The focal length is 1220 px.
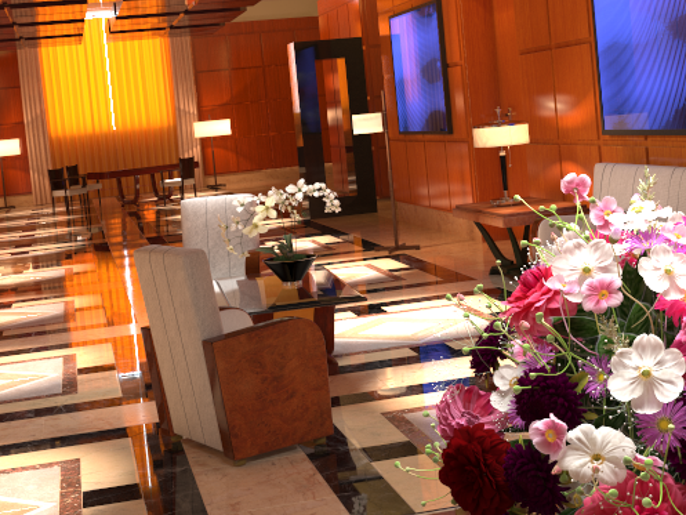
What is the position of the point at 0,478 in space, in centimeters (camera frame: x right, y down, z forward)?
(-154, 99, 560)

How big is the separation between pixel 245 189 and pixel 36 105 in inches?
213

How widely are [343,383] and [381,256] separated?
5.55m

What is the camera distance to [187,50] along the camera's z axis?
27839 mm

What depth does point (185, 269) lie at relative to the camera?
530cm

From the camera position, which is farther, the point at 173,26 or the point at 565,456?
the point at 173,26

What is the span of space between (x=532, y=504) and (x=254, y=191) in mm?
23658

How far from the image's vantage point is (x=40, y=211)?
81.0ft

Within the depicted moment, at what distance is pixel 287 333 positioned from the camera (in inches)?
215

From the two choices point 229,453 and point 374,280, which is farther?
point 374,280

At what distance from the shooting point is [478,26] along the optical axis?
1243 centimetres

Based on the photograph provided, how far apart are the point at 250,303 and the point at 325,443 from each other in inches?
53.3

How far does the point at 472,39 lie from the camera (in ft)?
40.8

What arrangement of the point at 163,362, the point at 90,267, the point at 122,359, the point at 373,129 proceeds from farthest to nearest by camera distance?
the point at 90,267, the point at 373,129, the point at 122,359, the point at 163,362

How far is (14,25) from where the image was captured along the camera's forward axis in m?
19.3

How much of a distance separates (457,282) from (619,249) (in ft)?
27.9

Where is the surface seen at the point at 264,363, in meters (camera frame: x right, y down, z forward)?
(-0.34, 0.46, 5.41)

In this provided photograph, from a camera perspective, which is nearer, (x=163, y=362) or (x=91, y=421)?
(x=163, y=362)

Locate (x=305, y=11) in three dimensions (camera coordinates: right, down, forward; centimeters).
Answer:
(-88, -580, 2853)

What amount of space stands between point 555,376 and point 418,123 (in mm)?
12808

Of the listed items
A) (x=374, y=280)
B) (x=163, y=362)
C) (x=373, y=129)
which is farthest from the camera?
(x=373, y=129)

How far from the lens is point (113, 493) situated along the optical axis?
17.1 feet

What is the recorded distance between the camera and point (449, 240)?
13.1m
